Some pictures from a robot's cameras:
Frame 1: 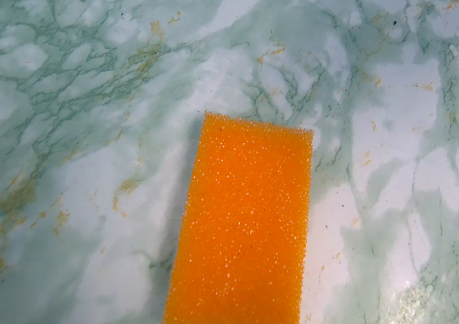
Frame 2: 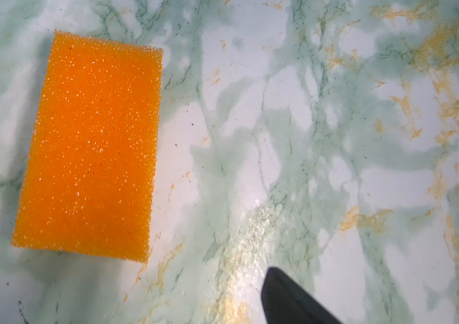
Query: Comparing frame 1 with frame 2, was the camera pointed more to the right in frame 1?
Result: no
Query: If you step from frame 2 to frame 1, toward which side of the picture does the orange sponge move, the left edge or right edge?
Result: right edge
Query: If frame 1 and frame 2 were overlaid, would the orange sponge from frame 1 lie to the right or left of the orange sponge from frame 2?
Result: right
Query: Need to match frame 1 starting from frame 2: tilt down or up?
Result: up
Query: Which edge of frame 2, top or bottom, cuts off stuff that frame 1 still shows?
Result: top
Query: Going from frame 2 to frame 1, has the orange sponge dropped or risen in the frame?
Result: dropped
